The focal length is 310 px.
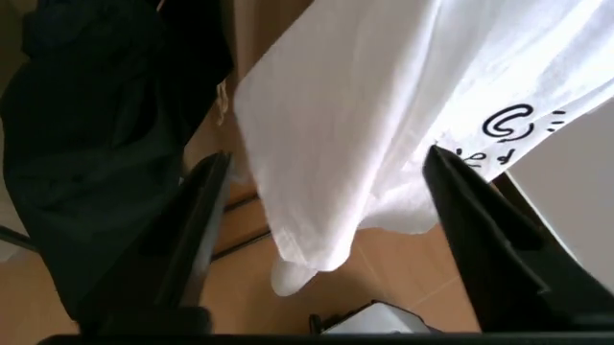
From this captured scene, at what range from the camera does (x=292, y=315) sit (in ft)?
3.74

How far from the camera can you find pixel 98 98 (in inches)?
10.86

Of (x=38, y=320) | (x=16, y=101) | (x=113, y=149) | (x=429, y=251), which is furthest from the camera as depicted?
(x=429, y=251)

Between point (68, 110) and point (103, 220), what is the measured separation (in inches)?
5.66

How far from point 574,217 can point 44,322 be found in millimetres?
2020

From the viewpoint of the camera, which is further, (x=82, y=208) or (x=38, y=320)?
(x=38, y=320)

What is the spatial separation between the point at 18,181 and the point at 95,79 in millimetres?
104

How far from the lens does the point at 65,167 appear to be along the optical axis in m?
0.28

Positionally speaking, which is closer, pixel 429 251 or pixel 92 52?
pixel 92 52

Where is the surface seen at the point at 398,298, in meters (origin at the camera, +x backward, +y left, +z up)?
(-1.248, -0.383, -0.505)

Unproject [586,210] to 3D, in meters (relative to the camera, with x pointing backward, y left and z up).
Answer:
(-1.228, -1.130, -0.149)

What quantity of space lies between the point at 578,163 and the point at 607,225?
10.14 inches

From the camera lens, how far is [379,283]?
1.26 meters

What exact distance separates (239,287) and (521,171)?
1.34m

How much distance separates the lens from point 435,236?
138.7 centimetres

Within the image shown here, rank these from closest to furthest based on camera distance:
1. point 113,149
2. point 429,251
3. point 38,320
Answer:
point 113,149 < point 38,320 < point 429,251

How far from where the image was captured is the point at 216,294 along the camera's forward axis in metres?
1.14

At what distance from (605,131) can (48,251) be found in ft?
5.13

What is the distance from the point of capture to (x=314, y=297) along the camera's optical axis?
1.18 meters

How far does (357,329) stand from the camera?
937 mm

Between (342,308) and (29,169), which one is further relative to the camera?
(342,308)

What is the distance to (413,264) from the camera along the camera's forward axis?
1.32 metres

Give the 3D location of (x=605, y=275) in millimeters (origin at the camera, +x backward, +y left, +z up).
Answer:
(-1246, -1221, -414)
